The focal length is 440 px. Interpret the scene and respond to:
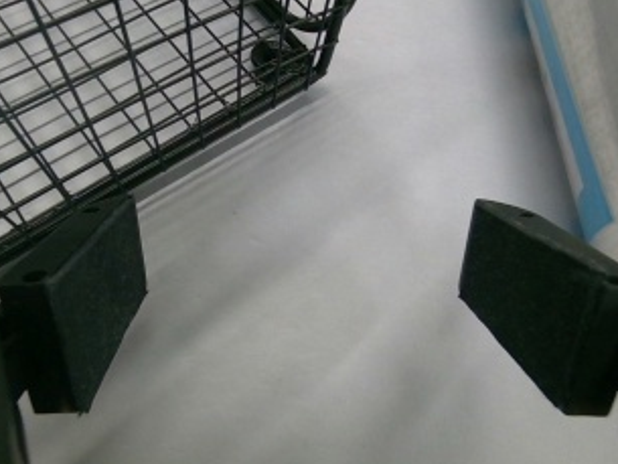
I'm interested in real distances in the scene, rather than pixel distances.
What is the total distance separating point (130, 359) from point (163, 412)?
15 millimetres

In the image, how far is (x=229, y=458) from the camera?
0.330ft

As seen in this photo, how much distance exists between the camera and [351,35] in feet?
0.505

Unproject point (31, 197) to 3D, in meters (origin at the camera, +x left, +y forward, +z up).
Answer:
(0.067, 0.101, 0.008)

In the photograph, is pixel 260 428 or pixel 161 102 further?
pixel 161 102

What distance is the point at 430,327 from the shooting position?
4.78 inches

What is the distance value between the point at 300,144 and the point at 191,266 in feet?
0.164

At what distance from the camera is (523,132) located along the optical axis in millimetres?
153

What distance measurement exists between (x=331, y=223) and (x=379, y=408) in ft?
0.165

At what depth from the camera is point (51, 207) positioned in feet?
0.377

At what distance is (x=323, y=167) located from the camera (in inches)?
5.26

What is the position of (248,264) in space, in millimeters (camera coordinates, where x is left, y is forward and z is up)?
(17, 118, -9)

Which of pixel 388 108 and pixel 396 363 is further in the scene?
pixel 388 108

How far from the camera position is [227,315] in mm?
112

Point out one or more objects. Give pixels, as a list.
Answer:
- basket (47, 104)

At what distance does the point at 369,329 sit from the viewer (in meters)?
0.118

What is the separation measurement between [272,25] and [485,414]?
0.427ft
